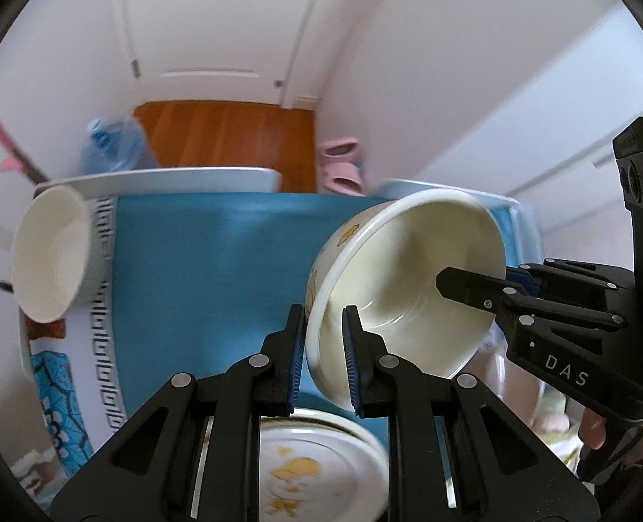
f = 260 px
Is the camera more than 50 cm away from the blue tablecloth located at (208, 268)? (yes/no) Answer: no
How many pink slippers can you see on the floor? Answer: Two pink slippers
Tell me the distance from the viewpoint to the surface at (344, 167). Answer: 66.6 cm
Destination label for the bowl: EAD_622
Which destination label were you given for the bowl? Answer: The destination label for the bowl is EAD_622.
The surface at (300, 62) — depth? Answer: 84.0 cm
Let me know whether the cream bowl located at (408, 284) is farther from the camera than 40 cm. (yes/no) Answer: no
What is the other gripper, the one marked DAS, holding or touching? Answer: A white bowl
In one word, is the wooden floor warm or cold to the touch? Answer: Unknown
